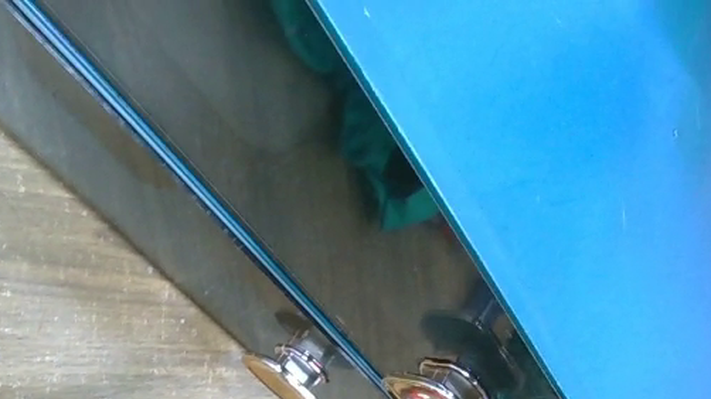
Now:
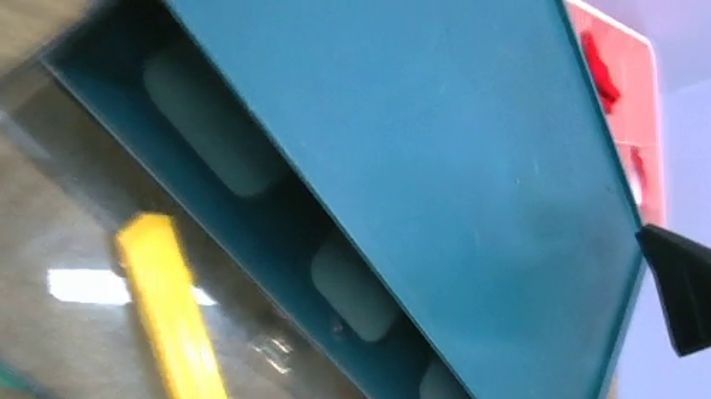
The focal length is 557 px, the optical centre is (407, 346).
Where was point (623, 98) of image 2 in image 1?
out of view
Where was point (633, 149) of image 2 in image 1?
out of view
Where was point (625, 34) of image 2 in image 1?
out of view
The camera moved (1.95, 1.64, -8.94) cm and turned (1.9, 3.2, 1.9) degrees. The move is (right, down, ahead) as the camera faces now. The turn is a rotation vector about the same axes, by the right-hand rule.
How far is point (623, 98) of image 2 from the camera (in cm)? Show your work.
Match in image 1: out of view, so can't triangulate
Depth by eye ≈ 64.8 cm
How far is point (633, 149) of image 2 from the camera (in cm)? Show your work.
Match in image 1: out of view, so can't triangulate
Depth by eye ≈ 66.7 cm
